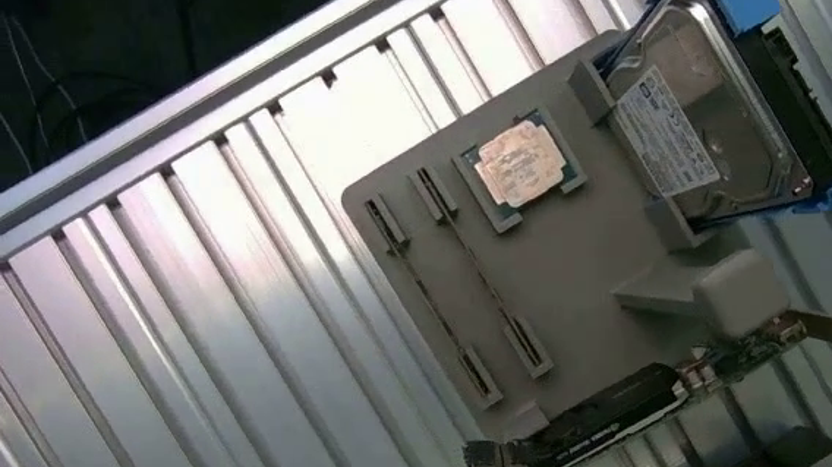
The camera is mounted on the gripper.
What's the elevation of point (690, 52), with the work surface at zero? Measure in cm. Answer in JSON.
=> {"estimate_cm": 13.6}
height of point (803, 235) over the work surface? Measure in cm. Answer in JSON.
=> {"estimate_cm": 0.0}
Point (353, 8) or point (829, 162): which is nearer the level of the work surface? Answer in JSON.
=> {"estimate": "point (353, 8)"}
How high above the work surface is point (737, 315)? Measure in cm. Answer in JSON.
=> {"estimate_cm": 14.6}
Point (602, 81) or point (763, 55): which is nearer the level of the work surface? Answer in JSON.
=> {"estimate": "point (602, 81)"}
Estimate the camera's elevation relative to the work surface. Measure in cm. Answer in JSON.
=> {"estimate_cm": 37.2}
